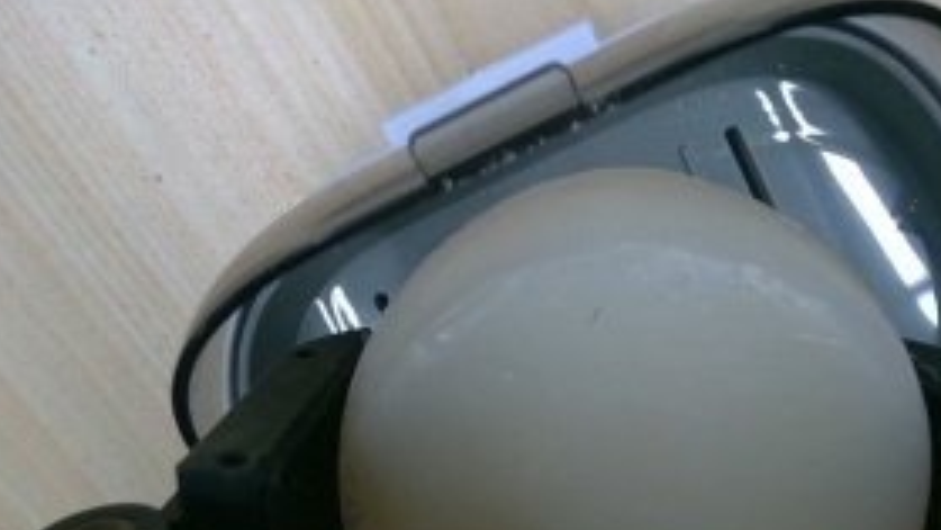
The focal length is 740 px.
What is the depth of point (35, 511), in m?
0.169
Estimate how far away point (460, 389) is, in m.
0.072
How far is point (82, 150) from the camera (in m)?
0.146
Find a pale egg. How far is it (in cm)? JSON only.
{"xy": [632, 450], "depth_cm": 7.2}
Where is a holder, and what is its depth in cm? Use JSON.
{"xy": [851, 146], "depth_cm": 12.5}
